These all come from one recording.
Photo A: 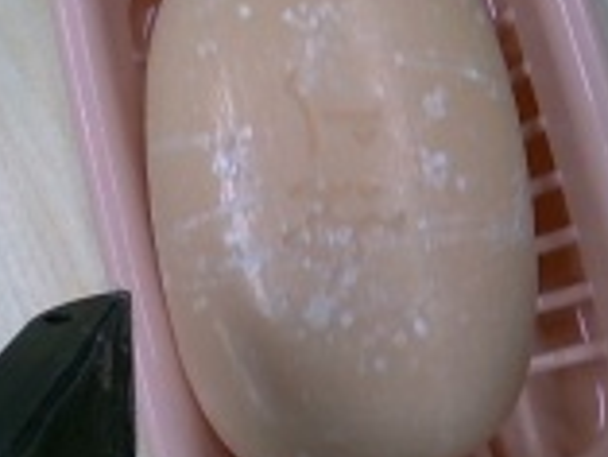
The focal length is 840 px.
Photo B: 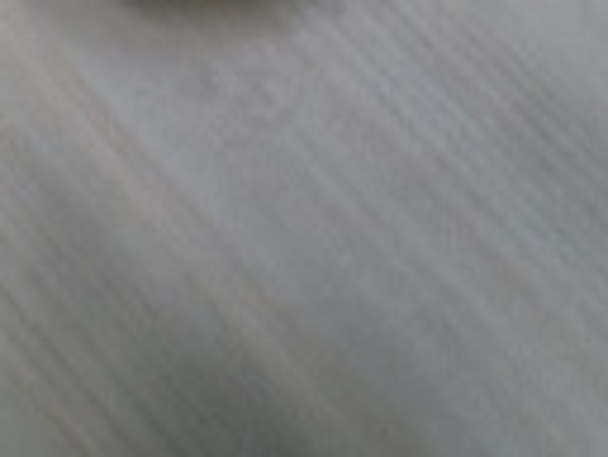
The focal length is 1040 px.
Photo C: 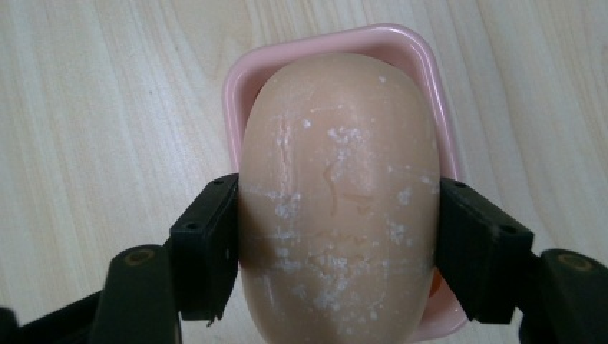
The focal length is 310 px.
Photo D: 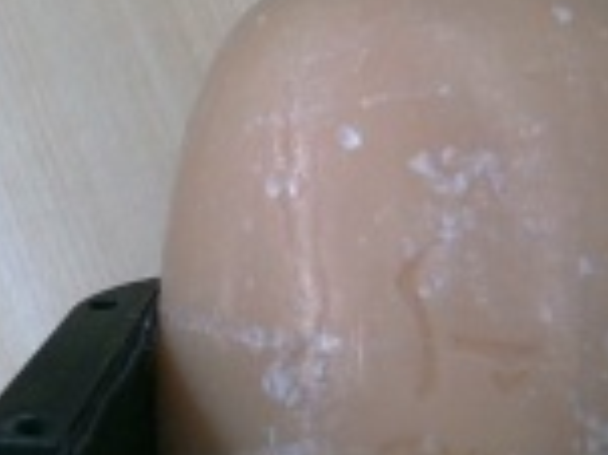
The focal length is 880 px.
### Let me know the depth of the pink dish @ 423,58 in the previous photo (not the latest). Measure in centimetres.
12.0

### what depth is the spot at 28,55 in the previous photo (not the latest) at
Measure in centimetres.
16.0

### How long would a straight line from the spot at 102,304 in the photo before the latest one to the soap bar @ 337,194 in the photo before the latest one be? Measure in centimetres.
4.8

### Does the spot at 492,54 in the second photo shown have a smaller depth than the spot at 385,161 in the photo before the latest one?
no

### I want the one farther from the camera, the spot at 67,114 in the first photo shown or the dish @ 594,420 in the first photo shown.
spot at 67,114 in the first photo shown

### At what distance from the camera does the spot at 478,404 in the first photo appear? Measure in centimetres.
12.2

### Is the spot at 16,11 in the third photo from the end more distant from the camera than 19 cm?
no

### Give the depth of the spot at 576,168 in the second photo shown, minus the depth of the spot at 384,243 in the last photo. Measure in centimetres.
8.8

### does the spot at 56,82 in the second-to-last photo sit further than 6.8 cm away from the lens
yes

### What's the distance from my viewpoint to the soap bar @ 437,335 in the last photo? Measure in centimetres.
6.7

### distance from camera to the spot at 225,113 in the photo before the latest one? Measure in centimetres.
12.3

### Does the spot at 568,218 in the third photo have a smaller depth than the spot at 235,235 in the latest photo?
no

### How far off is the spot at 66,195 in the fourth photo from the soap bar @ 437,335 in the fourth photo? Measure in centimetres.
13.8

